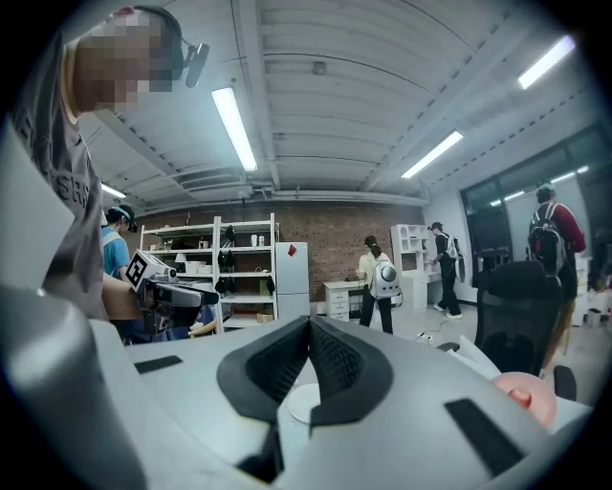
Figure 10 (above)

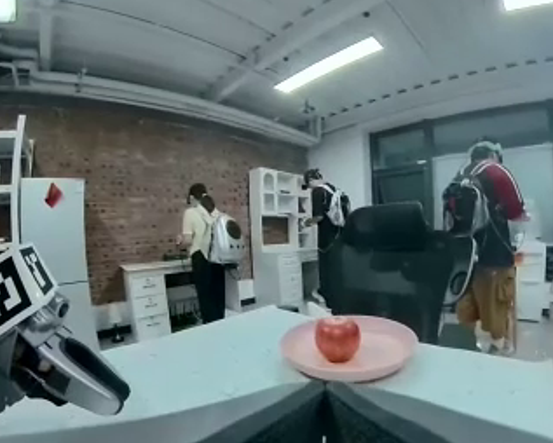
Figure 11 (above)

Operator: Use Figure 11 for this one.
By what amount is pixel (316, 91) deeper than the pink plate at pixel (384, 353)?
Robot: 303cm
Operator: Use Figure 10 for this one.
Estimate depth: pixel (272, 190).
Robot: 263cm
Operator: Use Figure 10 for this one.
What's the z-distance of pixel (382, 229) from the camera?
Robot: 321cm
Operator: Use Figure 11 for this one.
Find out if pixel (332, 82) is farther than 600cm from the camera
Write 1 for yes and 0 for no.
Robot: 0
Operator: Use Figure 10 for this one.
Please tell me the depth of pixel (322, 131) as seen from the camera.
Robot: 167cm
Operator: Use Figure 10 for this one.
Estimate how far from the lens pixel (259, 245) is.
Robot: 231cm
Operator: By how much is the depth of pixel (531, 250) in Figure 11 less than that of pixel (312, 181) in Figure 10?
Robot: 108cm
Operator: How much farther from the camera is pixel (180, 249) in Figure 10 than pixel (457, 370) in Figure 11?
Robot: 192cm
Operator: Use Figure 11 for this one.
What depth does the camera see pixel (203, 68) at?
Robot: 292cm
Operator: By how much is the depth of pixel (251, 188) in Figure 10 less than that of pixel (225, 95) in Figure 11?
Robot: 69cm
